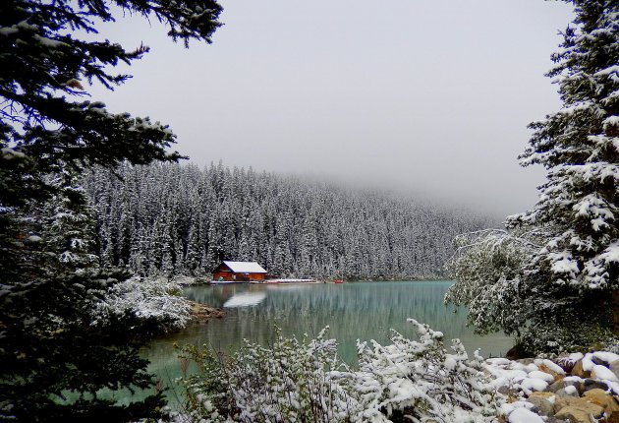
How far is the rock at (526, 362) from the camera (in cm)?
686.7
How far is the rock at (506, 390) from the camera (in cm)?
542.6
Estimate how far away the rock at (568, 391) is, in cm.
529.3
